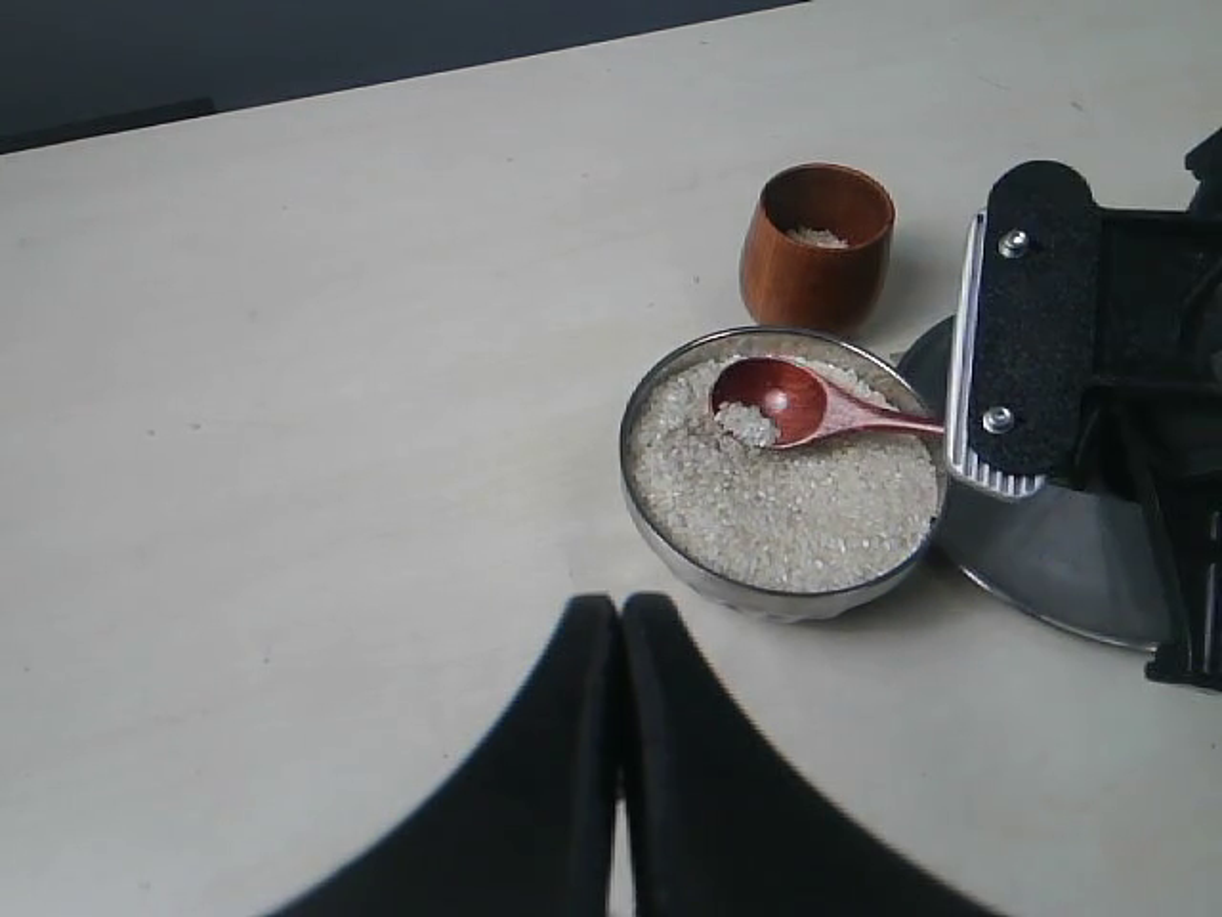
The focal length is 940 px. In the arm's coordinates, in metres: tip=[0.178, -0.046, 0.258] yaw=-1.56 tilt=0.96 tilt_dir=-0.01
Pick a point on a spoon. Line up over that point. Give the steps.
Spoon: at (808, 409)
Spot straight below the gripper: below the picture
Offset right in the picture ≈ 0.098 m
Offset up in the picture ≈ 0.203 m
Picture right, in the arm's axes = (cos(yaw), sin(yaw)) = (cos(-1.56), sin(-1.56)) = (0.011, -1.000)
Picture up, in the arm's axes = (-sin(yaw), cos(yaw)) = (1.000, 0.011)
Move = offset right × picture right + offset up × picture up = 0.098 × (0.011, -1.000) + 0.203 × (1.000, 0.011) = (0.204, -0.096) m
Target = tip + move = (0.178, -0.046) + (0.204, -0.096) = (0.382, -0.142) m
Distance to move = √(0.204² + (-0.096)²) = 0.225 m
Lined up to begin with (within 0.02 m)? 0.225 ≥ 0.02, so no
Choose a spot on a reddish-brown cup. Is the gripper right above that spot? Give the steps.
Reddish-brown cup: at (799, 285)
Spot straight below the gripper: below the picture
Offset right in the picture ≈ 0.102 m
Offset up in the picture ≈ 0.277 m
Picture right, in the arm's axes = (cos(yaw), sin(yaw)) = (cos(-1.56), sin(-1.56)) = (0.011, -1.000)
Picture up, in the arm's axes = (-sin(yaw), cos(yaw)) = (1.000, 0.011)
Move = offset right × picture right + offset up × picture up = 0.102 × (0.011, -1.000) + 0.277 × (1.000, 0.011) = (0.278, -0.099) m
Target = tip + move = (0.178, -0.046) + (0.278, -0.099) = (0.456, -0.145) m
Distance to move = √(0.278² + (-0.099)²) = 0.295 m
Lined up (within 0.02 m)? 0.295 ≥ 0.02, so no
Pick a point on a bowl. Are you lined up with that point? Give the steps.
Bowl: at (739, 342)
Spot straight below the gripper: below the picture
Offset right in the picture ≈ 0.069 m
Offset up in the picture ≈ 0.237 m
Picture right, in the arm's axes = (cos(yaw), sin(yaw)) = (cos(-1.56), sin(-1.56)) = (0.011, -1.000)
Picture up, in the arm's axes = (-sin(yaw), cos(yaw)) = (1.000, 0.011)
Move = offset right × picture right + offset up × picture up = 0.069 × (0.011, -1.000) + 0.237 × (1.000, 0.011) = (0.238, -0.066) m
Target = tip + move = (0.178, -0.046) + (0.238, -0.066) = (0.416, -0.112) m
Distance to move = √(0.238² + (-0.066)²) = 0.247 m
Lined up (within 0.02 m)? 0.247 ≥ 0.02, so no
